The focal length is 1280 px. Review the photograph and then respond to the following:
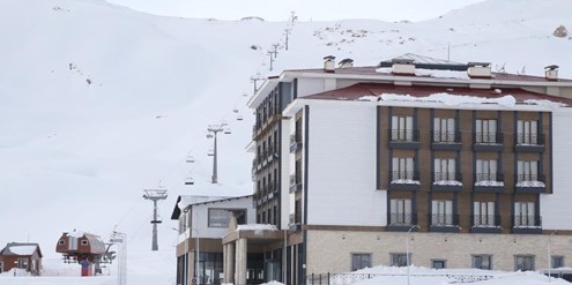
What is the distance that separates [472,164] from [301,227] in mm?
11330

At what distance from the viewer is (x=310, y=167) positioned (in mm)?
78164

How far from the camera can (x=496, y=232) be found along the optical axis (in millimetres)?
79083

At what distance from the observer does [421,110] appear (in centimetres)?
7851

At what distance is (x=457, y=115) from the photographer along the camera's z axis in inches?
3119

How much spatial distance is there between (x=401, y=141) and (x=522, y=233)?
380 inches

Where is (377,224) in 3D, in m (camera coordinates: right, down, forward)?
(5.55, 4.98, 77.73)

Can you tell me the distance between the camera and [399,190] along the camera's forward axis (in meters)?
78.1

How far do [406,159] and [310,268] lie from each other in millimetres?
8967

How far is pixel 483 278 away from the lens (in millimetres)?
71981

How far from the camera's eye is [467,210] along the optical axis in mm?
79055

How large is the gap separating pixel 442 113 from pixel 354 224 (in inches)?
349

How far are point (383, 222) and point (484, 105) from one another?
9616mm

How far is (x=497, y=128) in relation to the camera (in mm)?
79738

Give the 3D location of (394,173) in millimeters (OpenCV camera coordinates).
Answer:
(6632, 1904, 78065)

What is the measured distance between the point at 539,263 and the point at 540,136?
7.91 meters

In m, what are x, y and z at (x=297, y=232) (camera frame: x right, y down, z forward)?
(0.72, 5.59, 79.41)

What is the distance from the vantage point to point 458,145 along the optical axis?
78743 millimetres
